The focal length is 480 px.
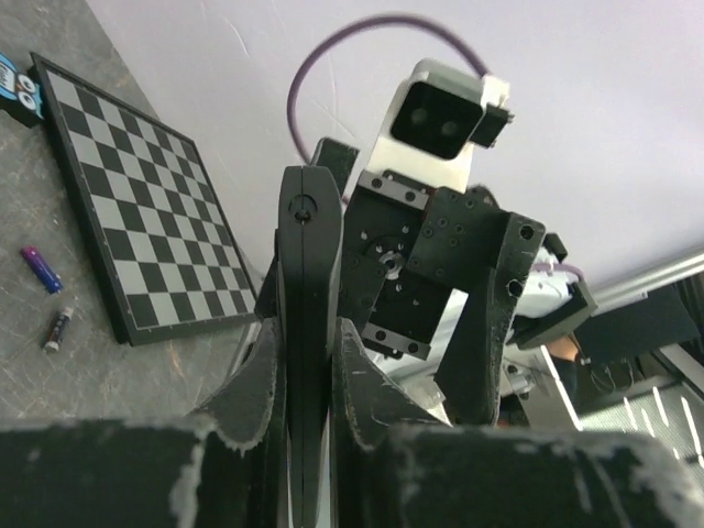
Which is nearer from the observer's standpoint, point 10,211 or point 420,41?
point 10,211

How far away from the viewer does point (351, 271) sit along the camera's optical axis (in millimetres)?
262

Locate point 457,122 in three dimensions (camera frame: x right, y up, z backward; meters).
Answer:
(0.055, 0.075, -0.258)

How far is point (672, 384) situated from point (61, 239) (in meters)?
5.279

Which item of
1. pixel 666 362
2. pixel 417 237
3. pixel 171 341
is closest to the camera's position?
pixel 417 237

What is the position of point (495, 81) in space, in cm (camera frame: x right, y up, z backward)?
(7.8, 10.0, -26.6)

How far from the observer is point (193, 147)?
744mm

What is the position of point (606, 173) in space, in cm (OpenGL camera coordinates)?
(40.9, 14.7, -79.6)

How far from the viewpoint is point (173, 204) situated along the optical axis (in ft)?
1.965

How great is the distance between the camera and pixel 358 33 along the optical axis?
2.327 ft

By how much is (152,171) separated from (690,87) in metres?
0.789

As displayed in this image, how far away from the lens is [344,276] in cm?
26.2

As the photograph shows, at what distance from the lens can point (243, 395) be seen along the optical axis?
0.090 metres

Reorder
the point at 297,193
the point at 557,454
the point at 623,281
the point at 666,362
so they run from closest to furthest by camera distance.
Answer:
the point at 557,454 < the point at 297,193 < the point at 623,281 < the point at 666,362

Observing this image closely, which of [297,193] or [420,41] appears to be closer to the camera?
[297,193]

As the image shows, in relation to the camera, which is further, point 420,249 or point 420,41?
point 420,41

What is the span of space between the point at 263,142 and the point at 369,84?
19.0 centimetres

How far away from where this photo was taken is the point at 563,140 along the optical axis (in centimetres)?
77.5

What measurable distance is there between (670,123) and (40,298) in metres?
0.879

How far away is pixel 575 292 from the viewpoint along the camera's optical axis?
51.5cm

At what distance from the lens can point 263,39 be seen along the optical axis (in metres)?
0.709

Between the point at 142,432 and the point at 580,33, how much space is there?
841 mm

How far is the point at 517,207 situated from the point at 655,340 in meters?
0.440
